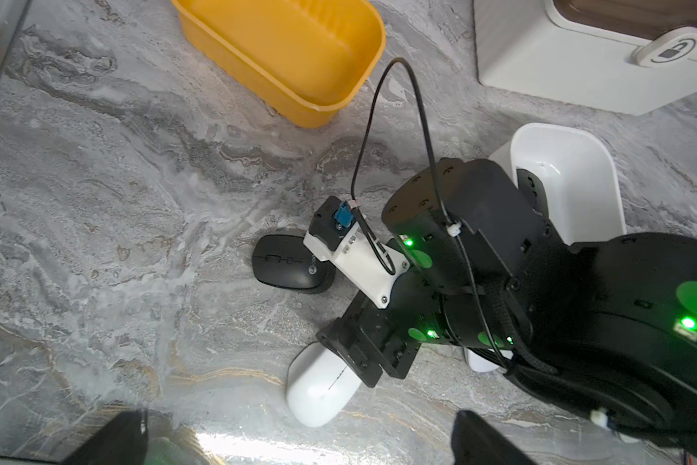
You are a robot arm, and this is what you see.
Side of the gripper the black mouse at (287, 266) is on (as seen in the image): left
From the camera's view, the white mouse at (323, 382) is located, with respect to the hand, on the right.
The way the white mouse at (323, 382) must go, vertically in the frame, to land at the black mouse at (287, 266) is up.
